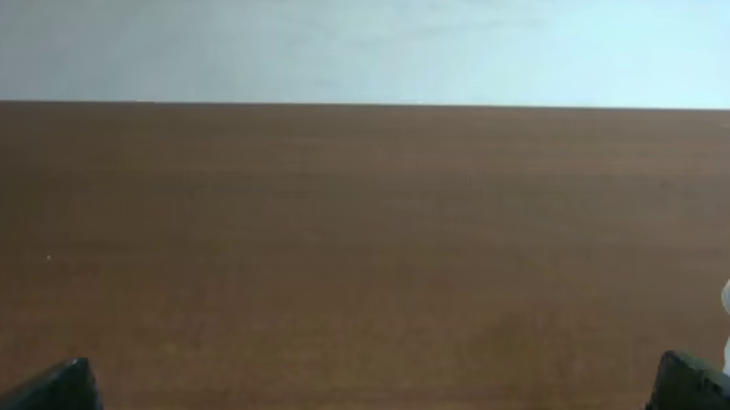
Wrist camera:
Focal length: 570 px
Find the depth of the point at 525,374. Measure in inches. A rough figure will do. 12 in.
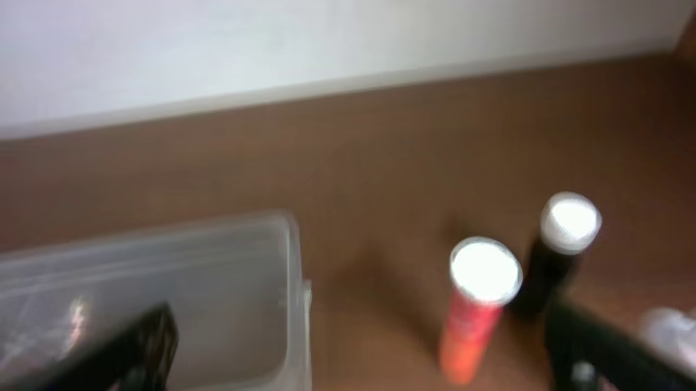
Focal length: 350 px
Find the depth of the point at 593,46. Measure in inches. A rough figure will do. 23 in.
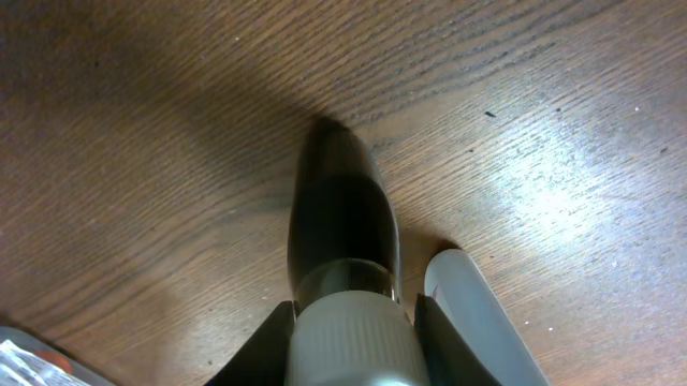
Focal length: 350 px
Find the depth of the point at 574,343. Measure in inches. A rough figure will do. 9 in.
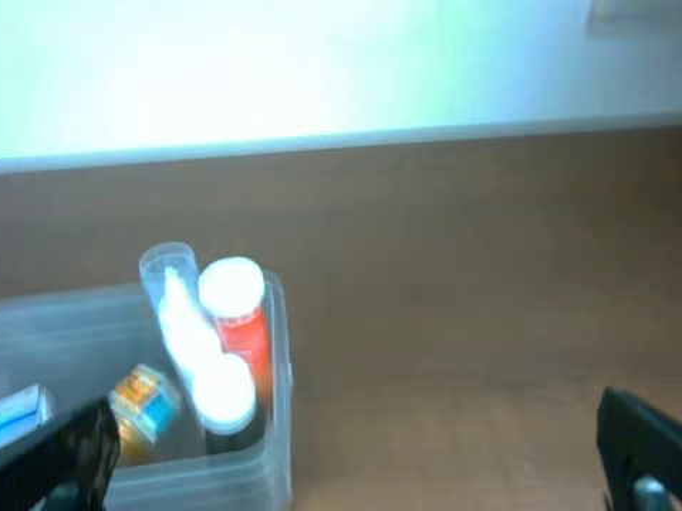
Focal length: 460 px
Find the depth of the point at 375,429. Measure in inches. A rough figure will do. 13 in.
